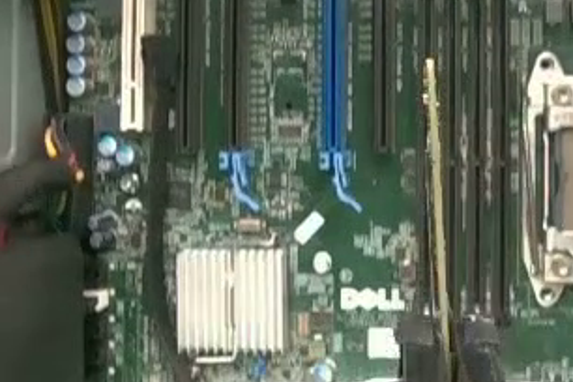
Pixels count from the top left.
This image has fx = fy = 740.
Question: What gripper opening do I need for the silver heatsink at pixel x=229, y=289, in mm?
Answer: Approx. 44 mm

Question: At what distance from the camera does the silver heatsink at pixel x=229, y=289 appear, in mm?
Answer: Approx. 304 mm

